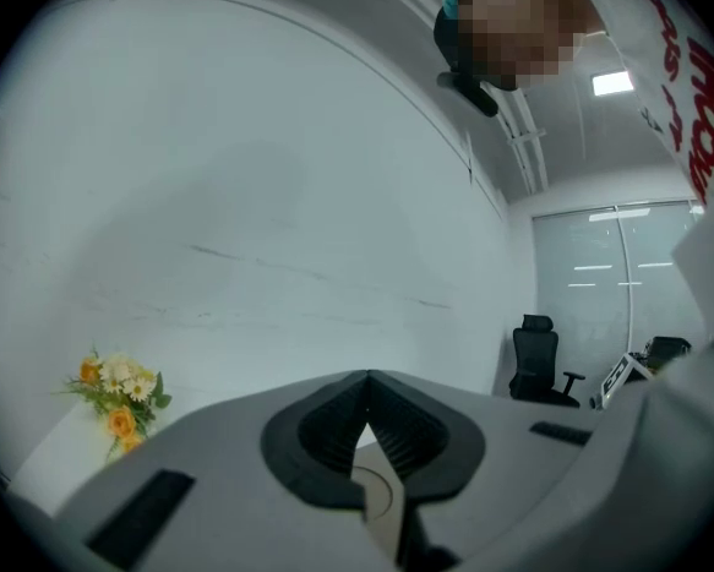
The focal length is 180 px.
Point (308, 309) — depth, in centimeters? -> 41.7cm
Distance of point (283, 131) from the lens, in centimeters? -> 35.3cm
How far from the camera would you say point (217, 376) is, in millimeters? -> 301mm
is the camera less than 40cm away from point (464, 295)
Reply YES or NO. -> NO
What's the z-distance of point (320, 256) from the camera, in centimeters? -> 43.1cm
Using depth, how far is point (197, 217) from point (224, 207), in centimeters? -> 5.5cm
